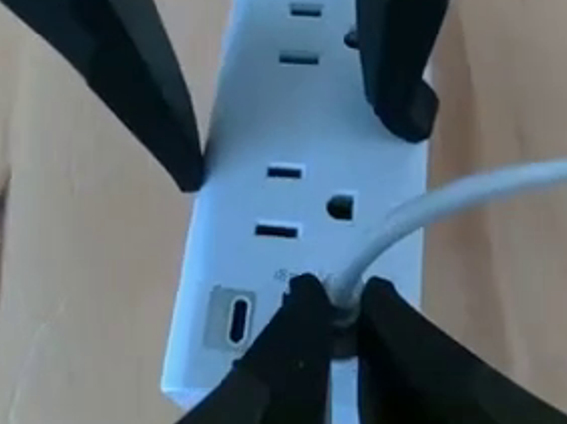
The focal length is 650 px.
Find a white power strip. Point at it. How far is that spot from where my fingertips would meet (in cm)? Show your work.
Where the fingertips would meet: at (345, 308), depth ≈ 10.9 cm
White power strip: at (314, 171), depth ≈ 12.3 cm
Ahead = object depth - fingertip depth = 12.3 - 10.9 = 1.4 cm
Right of the fingertips ≈ -0.4 cm
Down from the fingertips ≈ -2.3 cm
Total distance = √(ahead² + right² + down²) = √(1.4² + (-0.4)² + (-2.3)²) = 2.7 cm
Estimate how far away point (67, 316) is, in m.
0.16
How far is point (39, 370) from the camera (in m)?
0.16
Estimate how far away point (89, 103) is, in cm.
18.4
